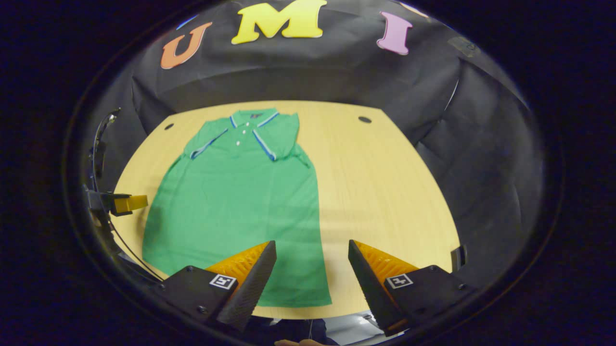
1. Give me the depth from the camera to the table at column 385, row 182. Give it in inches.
13.2 inches
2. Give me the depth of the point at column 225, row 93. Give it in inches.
20.5 inches
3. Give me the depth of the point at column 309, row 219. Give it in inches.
10.5 inches
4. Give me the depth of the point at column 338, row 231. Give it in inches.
10.0 inches
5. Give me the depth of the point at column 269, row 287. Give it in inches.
7.1 inches
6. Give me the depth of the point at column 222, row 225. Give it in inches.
9.4 inches
